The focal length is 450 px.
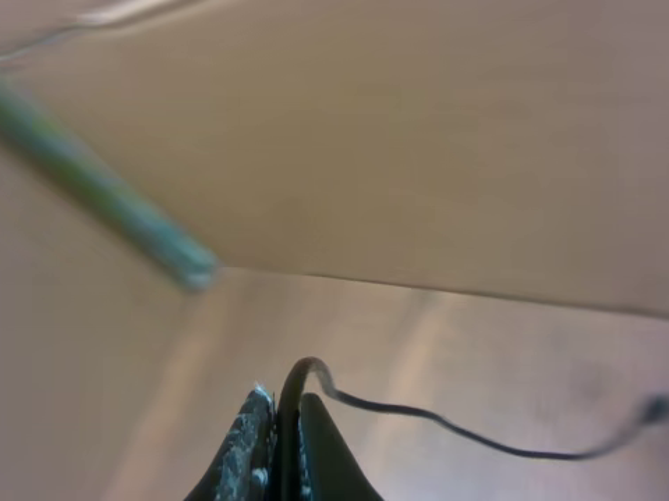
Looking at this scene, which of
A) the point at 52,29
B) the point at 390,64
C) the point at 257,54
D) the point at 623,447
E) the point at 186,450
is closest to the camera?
the point at 390,64

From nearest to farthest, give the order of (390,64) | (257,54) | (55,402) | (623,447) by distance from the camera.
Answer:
(390,64), (257,54), (623,447), (55,402)

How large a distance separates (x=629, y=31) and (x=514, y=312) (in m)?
0.353

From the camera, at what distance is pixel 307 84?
13.31 inches

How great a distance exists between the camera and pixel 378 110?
0.341 meters

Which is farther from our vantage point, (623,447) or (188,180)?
(188,180)

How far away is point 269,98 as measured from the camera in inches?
14.27

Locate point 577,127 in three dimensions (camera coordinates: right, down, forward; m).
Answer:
(0.158, -0.081, 0.309)

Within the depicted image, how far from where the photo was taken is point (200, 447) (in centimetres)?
61.1

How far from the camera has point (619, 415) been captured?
44.7 centimetres

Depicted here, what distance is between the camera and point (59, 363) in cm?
57.0

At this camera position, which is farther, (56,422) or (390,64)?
(56,422)

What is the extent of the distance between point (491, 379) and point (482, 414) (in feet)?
0.127

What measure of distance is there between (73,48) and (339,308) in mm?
436

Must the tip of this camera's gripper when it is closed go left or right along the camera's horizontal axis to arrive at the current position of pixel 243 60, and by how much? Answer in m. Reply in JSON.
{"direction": "left", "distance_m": 0.060}

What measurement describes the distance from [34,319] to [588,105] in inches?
24.34

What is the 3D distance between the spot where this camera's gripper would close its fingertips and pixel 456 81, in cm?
26.4

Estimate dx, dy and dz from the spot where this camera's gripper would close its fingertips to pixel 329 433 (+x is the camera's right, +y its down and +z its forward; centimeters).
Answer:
(0.8, -0.5, -2.1)

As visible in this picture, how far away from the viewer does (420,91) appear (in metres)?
0.314

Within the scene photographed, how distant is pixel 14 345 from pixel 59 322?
0.059 meters

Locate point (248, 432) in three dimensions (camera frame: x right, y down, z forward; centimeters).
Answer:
(-1.4, 2.9, 7.2)

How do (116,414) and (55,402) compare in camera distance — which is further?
(116,414)

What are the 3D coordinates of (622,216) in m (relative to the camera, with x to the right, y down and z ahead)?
(0.228, -0.027, 0.378)

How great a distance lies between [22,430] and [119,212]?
31.3 centimetres

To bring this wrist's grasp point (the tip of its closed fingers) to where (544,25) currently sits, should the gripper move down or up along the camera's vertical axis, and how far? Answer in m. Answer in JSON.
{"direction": "up", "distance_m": 0.153}

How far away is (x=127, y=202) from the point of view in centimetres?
64.9

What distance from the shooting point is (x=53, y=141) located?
54.6 centimetres
